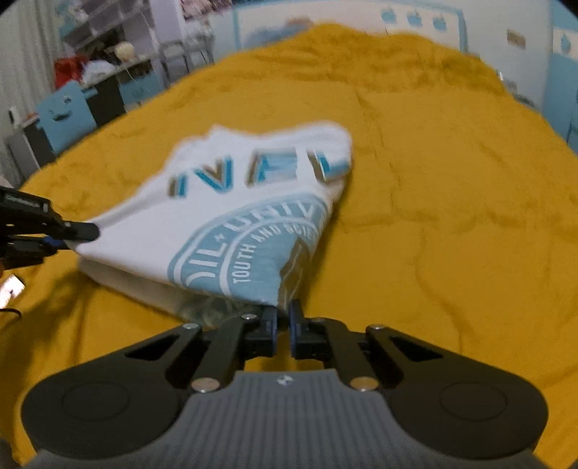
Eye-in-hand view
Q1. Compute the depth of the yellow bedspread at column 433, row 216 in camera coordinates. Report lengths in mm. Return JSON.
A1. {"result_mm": 245}

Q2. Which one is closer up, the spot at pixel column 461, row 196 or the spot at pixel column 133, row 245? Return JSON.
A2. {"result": "spot at pixel column 133, row 245"}

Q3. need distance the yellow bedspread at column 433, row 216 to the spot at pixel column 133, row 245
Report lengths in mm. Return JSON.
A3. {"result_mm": 276}

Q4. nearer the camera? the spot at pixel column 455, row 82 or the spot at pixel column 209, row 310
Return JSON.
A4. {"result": "spot at pixel column 209, row 310"}

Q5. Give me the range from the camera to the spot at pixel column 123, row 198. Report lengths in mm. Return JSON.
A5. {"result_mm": 347}

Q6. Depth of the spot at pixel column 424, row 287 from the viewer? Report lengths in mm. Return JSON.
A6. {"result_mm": 192}

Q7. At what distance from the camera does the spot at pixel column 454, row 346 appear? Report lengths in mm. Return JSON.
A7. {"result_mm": 154}

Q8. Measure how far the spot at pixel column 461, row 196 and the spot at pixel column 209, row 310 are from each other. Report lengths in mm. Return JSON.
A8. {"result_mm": 289}

